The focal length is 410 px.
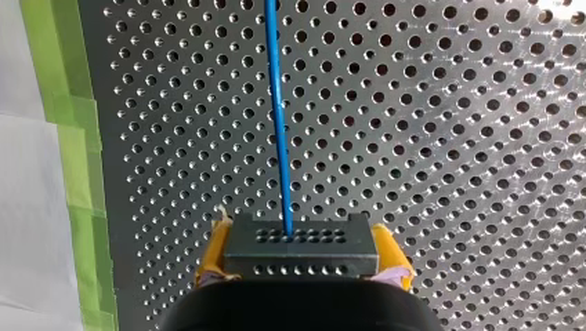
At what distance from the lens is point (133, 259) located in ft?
1.361

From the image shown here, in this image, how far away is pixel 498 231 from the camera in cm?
33.8

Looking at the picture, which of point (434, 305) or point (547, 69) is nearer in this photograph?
point (547, 69)

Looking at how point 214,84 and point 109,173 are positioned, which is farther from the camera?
point 109,173

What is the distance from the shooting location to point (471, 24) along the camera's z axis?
28.1 cm

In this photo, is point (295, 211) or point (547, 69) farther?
point (295, 211)

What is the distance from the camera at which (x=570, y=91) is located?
28.8 centimetres

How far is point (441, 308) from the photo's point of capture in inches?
14.82

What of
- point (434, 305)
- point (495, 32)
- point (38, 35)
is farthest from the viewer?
point (434, 305)

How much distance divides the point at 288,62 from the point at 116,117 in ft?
0.513

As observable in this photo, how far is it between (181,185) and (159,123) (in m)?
0.058

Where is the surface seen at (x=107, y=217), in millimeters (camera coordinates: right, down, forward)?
(-179, 38, 399)

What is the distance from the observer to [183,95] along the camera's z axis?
336mm

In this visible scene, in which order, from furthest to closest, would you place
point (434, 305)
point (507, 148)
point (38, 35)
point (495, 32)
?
1. point (434, 305)
2. point (38, 35)
3. point (507, 148)
4. point (495, 32)

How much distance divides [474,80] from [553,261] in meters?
0.167

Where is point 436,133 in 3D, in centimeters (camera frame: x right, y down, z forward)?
(10.6, -3.3, 31.4)

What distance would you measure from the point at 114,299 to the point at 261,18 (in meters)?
0.328

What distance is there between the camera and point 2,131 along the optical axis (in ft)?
1.254

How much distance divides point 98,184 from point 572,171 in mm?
394

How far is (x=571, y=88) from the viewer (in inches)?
11.28

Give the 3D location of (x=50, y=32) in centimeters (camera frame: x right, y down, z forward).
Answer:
(-19.6, -11.6, 33.4)

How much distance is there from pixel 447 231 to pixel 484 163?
2.53 inches

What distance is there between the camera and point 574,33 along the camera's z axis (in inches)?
10.75
